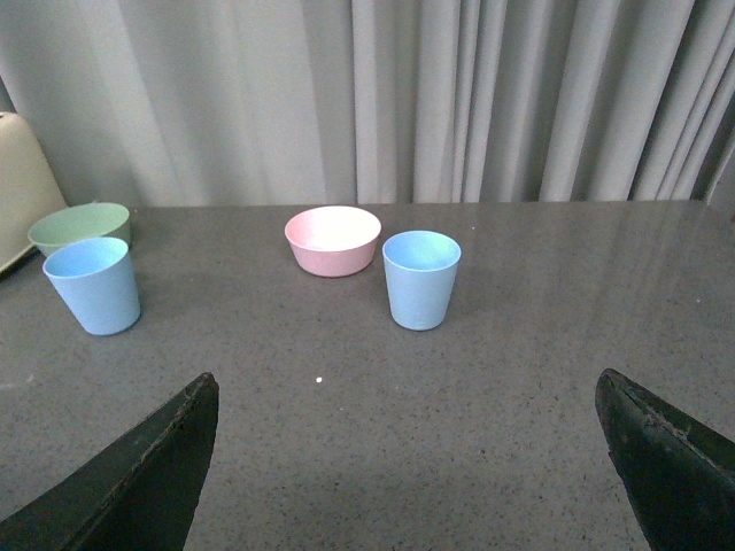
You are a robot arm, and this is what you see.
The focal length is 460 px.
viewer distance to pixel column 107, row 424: 37.7 centimetres.
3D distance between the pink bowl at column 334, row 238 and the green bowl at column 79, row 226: 36.5 centimetres.
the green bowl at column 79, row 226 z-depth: 64.5 centimetres.
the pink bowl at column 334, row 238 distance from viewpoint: 63.2 centimetres.
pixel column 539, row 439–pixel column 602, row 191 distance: 52.8 centimetres.
